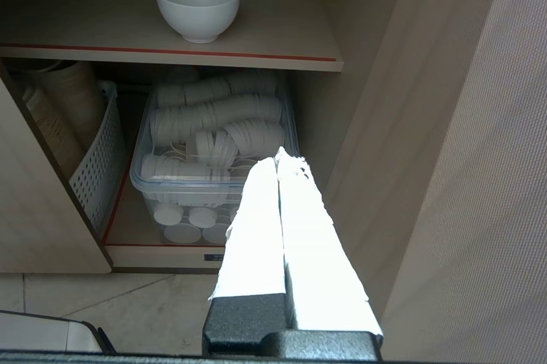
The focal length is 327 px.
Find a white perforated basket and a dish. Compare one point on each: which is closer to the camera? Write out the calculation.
White perforated basket: pixel (99, 153), depth ≈ 67.6 cm
Dish: pixel (197, 19), depth ≈ 42.3 cm
Depths: 42.3 < 67.6
Closer: dish
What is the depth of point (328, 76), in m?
0.504
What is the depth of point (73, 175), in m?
0.577
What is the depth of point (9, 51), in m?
0.436
